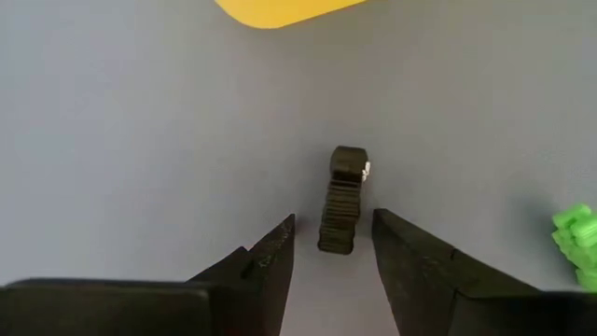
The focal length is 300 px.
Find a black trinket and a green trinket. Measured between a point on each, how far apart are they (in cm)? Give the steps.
Black trinket: at (340, 201), depth ~ 9.8 cm
Green trinket: at (578, 238), depth ~ 9.5 cm
Gap in the image plane ~ 7.6 cm
Depth gap = 9.8 - 9.5 = 0.3 cm
Total distance = sqrt(gap in the image plane**2 + depth gap**2) = sqrt(7.6**2 + 0.3**2) = 7.6 cm
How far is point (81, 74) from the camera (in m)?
0.106
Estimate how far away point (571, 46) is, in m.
0.104
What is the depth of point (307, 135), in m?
0.107
